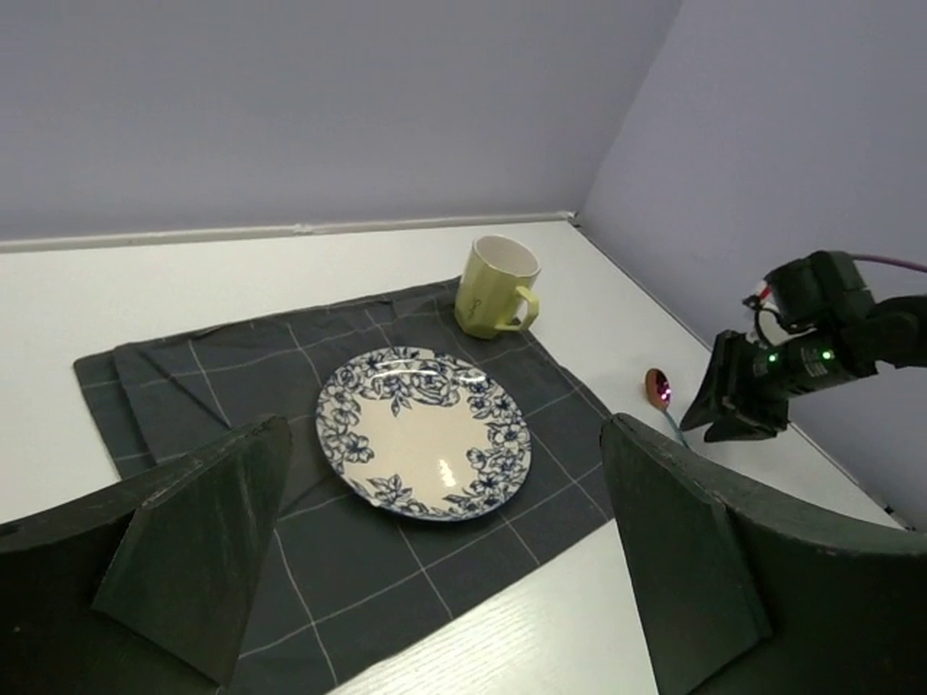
How far does the plate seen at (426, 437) sit to either side of the jaws?
=> left: 3.4 cm
How far is the dark grid-lined cloth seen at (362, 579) in front of your fingers, counting only the gripper's forward direction?
=> 6.0 cm
How much more must the gripper move forward for its fingers to be level with the plate?
=> 20.8 cm
The gripper needs to line up with the dark grid-lined cloth; what side-to-side move does that take?
=> left: 7.6 cm
